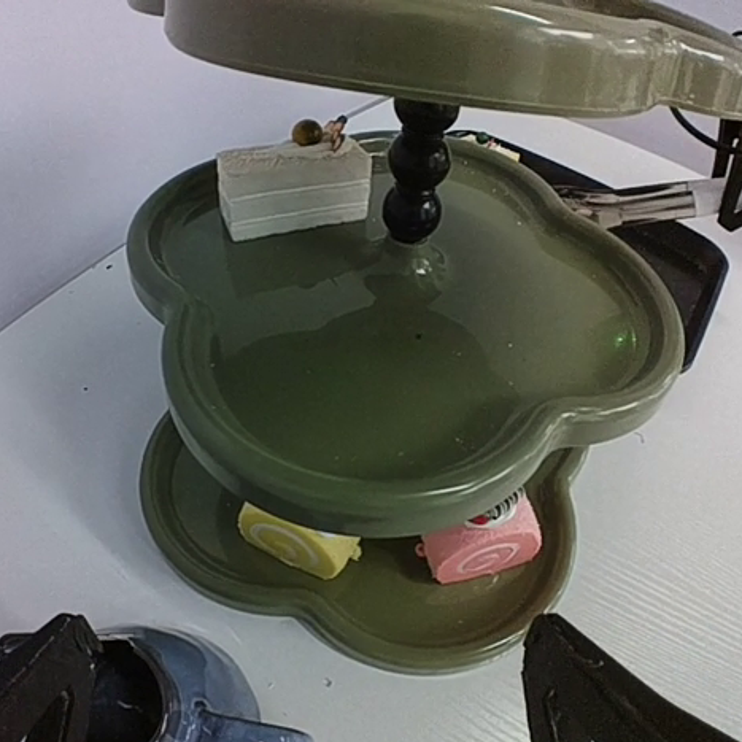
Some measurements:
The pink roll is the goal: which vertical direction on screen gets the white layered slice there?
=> down
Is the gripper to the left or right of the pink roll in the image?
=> left
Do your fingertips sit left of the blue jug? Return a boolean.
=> False
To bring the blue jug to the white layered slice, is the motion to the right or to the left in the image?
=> right
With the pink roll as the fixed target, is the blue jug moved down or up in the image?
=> up
